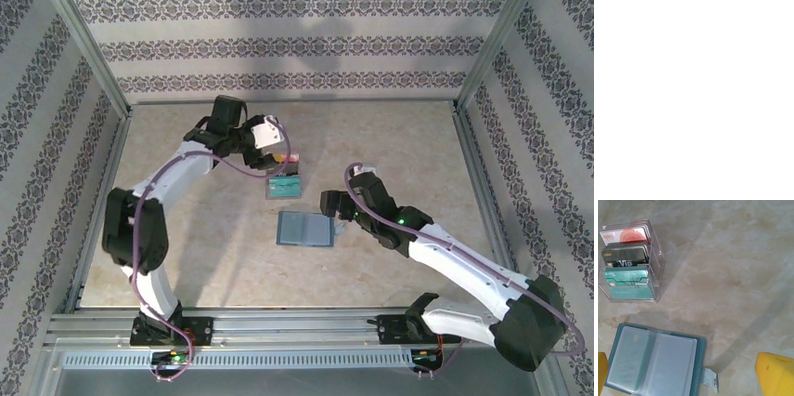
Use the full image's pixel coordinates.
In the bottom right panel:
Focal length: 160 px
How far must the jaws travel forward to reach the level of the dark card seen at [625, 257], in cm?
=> About 21.6cm, forward only.
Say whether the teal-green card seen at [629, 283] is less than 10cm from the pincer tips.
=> nope
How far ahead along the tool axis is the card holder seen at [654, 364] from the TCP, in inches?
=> The card holder seen at [654, 364]: 4.4in.
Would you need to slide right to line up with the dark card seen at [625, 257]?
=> nope
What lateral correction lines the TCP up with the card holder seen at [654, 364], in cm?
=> 4.1cm to the left to line up with the card holder seen at [654, 364].
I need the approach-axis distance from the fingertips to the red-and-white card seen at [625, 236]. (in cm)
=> 22.6cm more.
